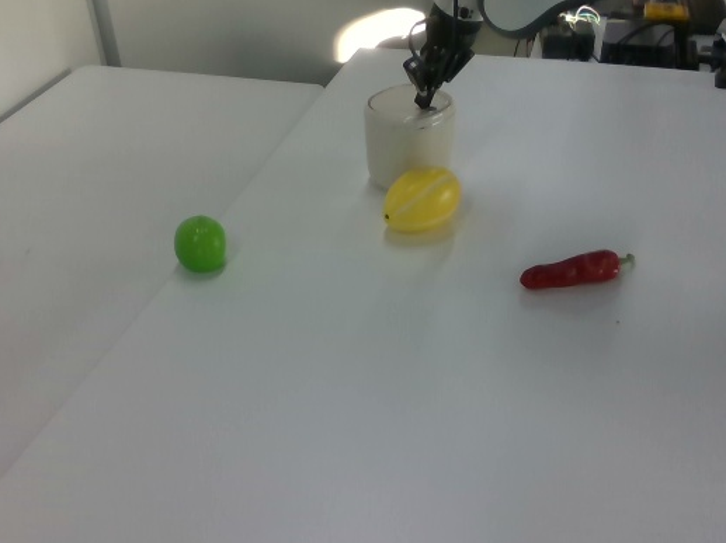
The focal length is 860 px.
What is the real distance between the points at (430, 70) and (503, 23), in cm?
23.4
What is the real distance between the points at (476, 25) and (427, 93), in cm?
14.6
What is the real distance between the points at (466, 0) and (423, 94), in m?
0.191
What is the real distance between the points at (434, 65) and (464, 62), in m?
0.069
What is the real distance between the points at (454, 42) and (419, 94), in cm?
12.7
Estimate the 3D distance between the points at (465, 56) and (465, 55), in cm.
0.4
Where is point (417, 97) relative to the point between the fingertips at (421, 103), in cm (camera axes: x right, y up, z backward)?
-0.9, 0.5, 1.7
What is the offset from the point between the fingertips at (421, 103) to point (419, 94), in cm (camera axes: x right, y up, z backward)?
-0.7, 0.8, 2.3
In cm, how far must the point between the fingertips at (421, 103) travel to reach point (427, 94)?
2.9
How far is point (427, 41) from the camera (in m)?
1.222
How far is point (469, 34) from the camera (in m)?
1.196
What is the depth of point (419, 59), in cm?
123.6
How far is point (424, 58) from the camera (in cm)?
123.3
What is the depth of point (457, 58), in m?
1.257
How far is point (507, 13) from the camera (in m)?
1.021
